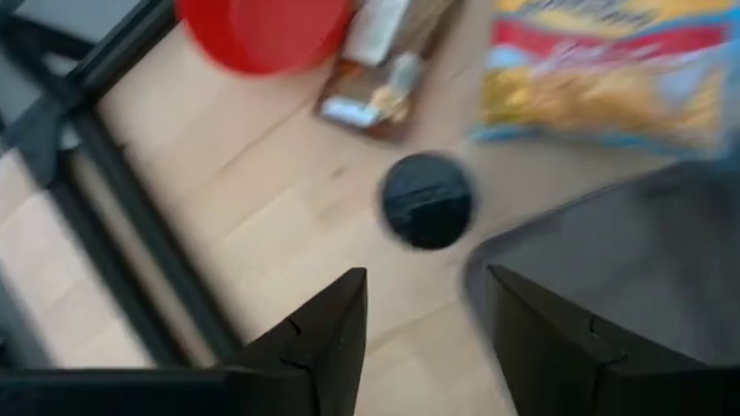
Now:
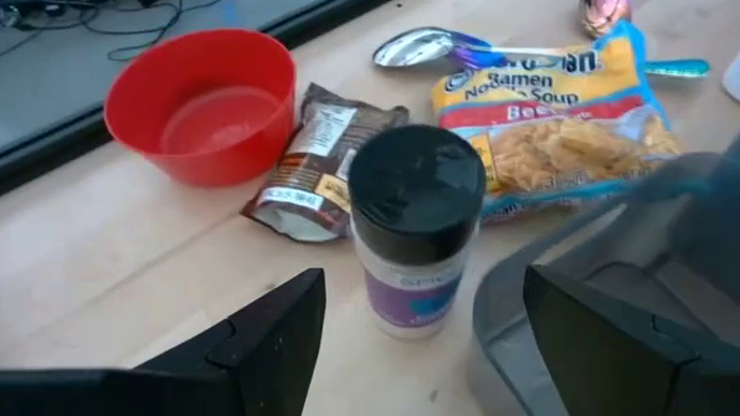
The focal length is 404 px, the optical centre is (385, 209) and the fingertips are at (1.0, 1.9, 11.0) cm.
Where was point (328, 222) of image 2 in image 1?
[379, 135]
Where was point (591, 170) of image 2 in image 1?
[621, 126]
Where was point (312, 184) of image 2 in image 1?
[367, 95]
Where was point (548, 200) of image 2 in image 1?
[575, 137]
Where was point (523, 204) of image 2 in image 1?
[554, 137]
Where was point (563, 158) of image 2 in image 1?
[597, 110]
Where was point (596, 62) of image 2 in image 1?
out of view
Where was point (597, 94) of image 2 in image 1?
[680, 13]
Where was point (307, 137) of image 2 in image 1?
[361, 36]
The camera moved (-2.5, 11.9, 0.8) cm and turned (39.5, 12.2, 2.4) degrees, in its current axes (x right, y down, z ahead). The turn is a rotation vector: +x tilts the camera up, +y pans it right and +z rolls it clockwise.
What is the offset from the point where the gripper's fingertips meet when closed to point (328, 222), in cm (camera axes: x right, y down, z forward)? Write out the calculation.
Match in image 1: (379, 135)
Lens distortion: small
Corrected for the turn = (379, 135) rotated by (-39.5, -12.2, -2.4) degrees = (284, 440)
Disparity in y = 440 - 222 = 218 px
Pixels from centre = 440 - 209 = 231 px
Depth = (focal length · move down - pixels from centre · move ahead) / disparity = (404 · 11.9 - 231 · 0.8) / 218 = (4807.6 - 184.8) / 218 = 4622.8 / 218 = 21.2 cm
Right of the camera = (x - centre x) · depth / focal length = (328 - 385) · 21.2 / 404 = -3.0 cm
Down from the camera = (y - centre y) · depth / focal length = (222 - 209) · 21.2 / 404 = 0.7 cm
Offset = (right, down, depth) - fingertips = (-3.0, 0.7, 21.2) - (1.0, 1.9, 11.0) = (-4.0, -1.2, 10.2) cm
Is that point where the fingertips would close? no
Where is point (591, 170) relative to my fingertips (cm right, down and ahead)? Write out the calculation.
Match in image 1: (621, 126)
Lens distortion: small
Corrected for the turn = (621, 126) rotated by (-39.5, -12.2, -2.4) degrees = (533, 409)
Disparity in y = 409 - 170 = 239 px
Pixels from centre = 409 - 209 = 200 px
Depth = (focal length · move down - pixels from centre · move ahead) / disparity = (404 · 11.9 - 200 · 0.8) / 239 = (4807.6 - 160) / 239 = 4647.6 / 239 = 19.4 cm
Right of the camera = (x - centre x) · depth / focal length = (591 - 385) · 19.4 / 404 = 9.9 cm
Down from the camera = (y - centre y) · depth / focal length = (170 - 209) · 19.4 / 404 = -1.9 cm
Offset = (right, down, depth) - fingertips = (9.9, -1.9, 19.4) - (1.0, 1.9, 11.0) = (8.9, -3.8, 8.4) cm
Is that point where the fingertips would close? no
